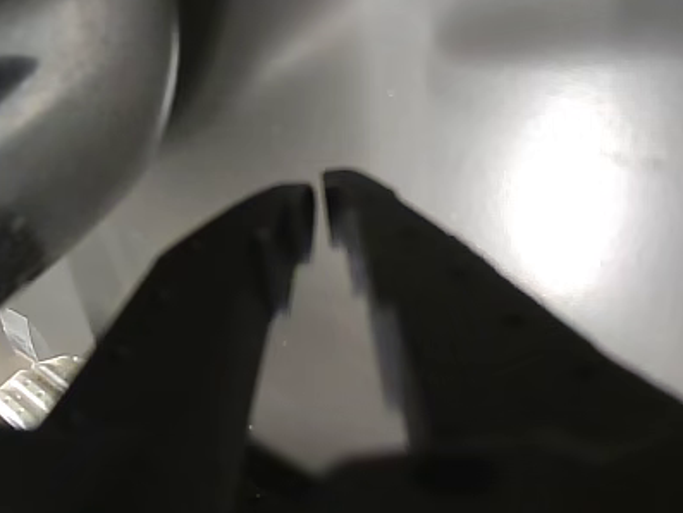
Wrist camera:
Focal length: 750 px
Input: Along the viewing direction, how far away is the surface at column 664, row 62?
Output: ~109mm
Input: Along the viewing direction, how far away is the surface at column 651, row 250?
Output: ~135mm
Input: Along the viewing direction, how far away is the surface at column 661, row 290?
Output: ~138mm
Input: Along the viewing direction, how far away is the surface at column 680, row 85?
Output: ~110mm
